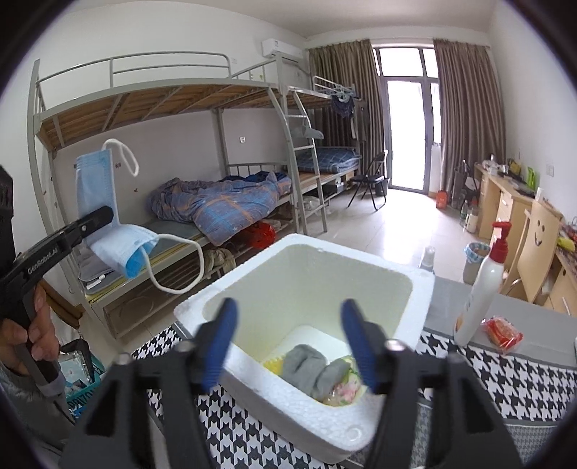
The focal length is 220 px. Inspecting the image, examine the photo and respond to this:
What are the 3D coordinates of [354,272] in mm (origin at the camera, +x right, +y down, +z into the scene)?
(68, 28, 223)

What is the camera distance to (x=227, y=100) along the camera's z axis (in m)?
1.828

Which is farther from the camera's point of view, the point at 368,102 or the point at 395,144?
the point at 395,144

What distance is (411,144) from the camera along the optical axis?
3.006 m

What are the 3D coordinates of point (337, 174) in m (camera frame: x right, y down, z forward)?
(0.659, -0.964, 2.851)

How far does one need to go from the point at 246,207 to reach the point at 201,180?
4.012ft

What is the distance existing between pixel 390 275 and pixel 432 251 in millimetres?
138

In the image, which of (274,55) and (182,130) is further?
(274,55)

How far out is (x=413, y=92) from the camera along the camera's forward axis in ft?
8.319

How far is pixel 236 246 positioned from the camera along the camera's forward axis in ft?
6.282

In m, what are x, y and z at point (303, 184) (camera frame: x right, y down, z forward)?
(0.159, -0.642, 2.269)

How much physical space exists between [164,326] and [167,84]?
5.033 feet

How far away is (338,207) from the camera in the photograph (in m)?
2.908

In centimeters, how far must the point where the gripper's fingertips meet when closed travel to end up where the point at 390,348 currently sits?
7.0

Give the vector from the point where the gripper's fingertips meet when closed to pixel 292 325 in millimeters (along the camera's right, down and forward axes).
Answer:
(5, 80, 179)

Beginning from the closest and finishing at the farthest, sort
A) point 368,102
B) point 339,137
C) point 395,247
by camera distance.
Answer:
point 395,247 → point 368,102 → point 339,137

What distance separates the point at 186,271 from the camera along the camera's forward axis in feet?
5.648

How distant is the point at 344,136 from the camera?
3.443 meters

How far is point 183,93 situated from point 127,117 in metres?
0.584

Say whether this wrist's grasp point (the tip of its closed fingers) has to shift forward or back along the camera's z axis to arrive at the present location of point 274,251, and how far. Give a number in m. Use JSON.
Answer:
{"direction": "forward", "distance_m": 0.116}

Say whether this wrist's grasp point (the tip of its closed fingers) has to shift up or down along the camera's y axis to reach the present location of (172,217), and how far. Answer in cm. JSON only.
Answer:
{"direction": "up", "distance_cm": 27.3}

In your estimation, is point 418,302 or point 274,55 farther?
point 274,55

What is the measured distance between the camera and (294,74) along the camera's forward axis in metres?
2.979

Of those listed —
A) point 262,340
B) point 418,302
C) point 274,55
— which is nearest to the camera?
point 418,302

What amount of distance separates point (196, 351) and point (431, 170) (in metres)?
3.974

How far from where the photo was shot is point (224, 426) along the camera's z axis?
200 millimetres

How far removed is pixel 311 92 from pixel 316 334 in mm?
2473
